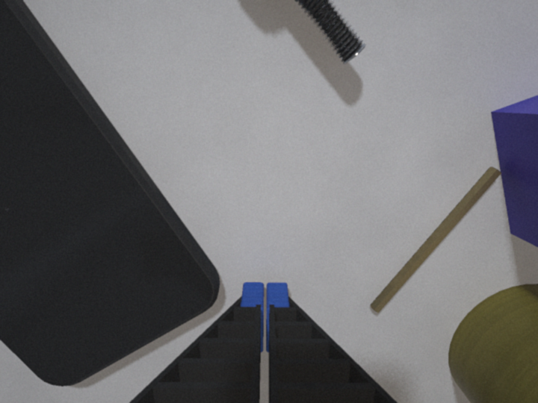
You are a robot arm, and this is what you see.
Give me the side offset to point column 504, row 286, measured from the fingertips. Right by 9.2 centimeters.
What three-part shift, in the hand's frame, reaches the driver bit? Right by 6.0 centimeters / up by 2.4 centimeters / forward by 0.4 centimeters.
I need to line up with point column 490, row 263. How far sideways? Right by 8.5 centimeters.
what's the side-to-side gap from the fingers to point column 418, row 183 Right by 5.3 centimeters.
